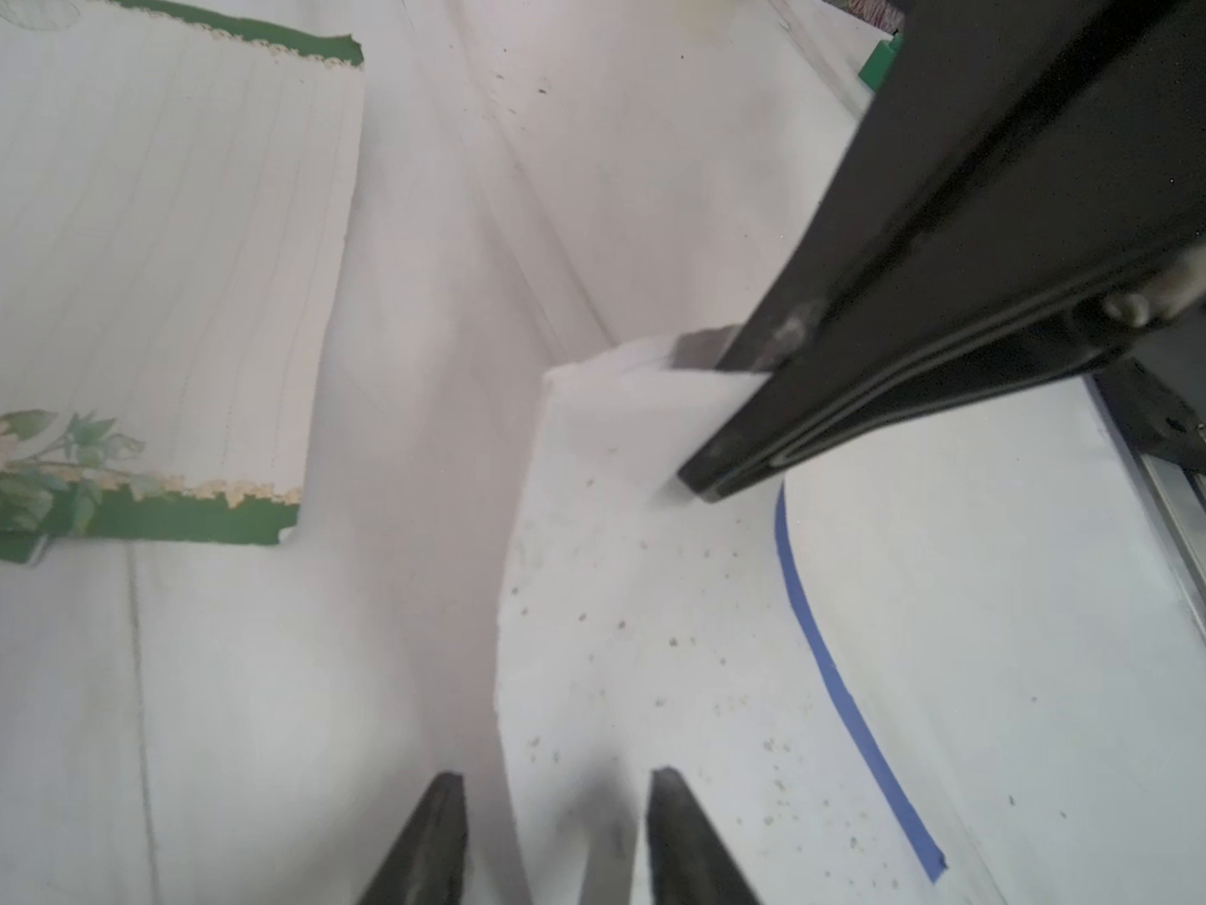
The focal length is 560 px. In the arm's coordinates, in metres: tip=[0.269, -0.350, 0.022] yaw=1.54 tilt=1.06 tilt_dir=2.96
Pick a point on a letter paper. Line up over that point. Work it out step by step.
Letter paper: pixel (71, 260)
Where the gripper would land: (562, 804)
Offset right in the picture ≈ -0.115 m
Offset up in the picture ≈ 0.101 m
Picture right, in the arm's axes = (cos(yaw), sin(yaw)) = (cos(1.54), sin(1.54)) = (0.031, 1.000)
Picture up, in the arm's axes = (-sin(yaw), cos(yaw)) = (-1.000, 0.031)
Move = offset right × picture right + offset up × picture up = -0.115 × (0.031, 1.000) + 0.101 × (-1.000, 0.031) = (-0.105, -0.112) m
Target = tip + move = (0.269, -0.350) + (-0.105, -0.112) = (0.164, -0.462) m
Length of the move = √((-0.105)² + (-0.112)²) = 0.154 m
Lined up before moving (within 0.02 m)? 0.154 ≥ 0.02, so no
